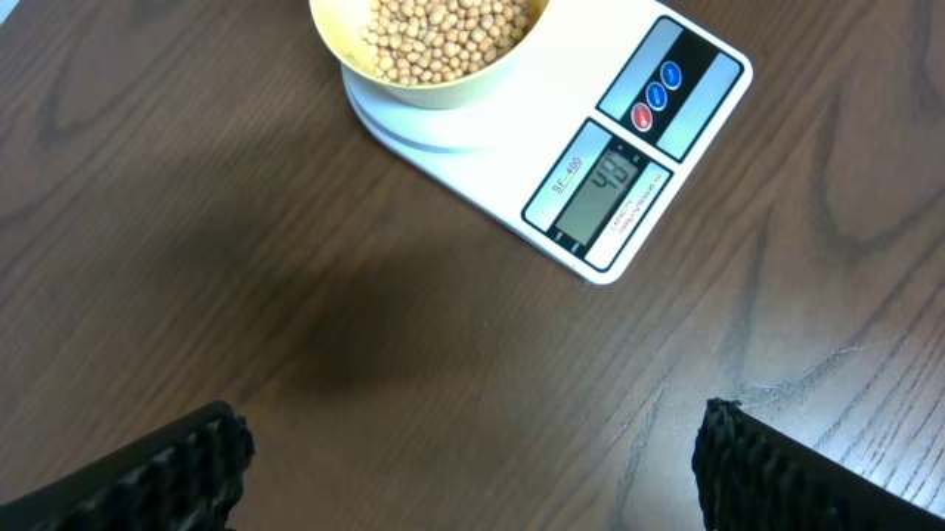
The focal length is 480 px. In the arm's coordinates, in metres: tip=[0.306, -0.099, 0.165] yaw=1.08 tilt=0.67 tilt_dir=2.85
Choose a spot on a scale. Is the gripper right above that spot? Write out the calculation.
Scale: at (569, 154)
Going straight down, the gripper lands at: (521, 391)
Offset right in the image ≈ 0.028 m
Offset up in the image ≈ 0.126 m
Image right, in the arm's axes = (cos(yaw), sin(yaw)) = (cos(1.08), sin(1.08)) = (0.471, 0.882)
Image up, in the arm's axes = (-sin(yaw), cos(yaw)) = (-0.882, 0.471)
Move = offset right * image right + offset up * image up = 0.028 * (0.471, 0.882) + 0.126 * (-0.882, 0.471) = (-0.098, 0.084) m
New position = tip + move = (0.306, -0.099) + (-0.098, 0.084) = (0.208, -0.015) m
Distance to move = sqrt((-0.098)^2 + 0.084^2) = 0.129 m
Lined up (within 0.02 m)? 0.129 >= 0.02, so no
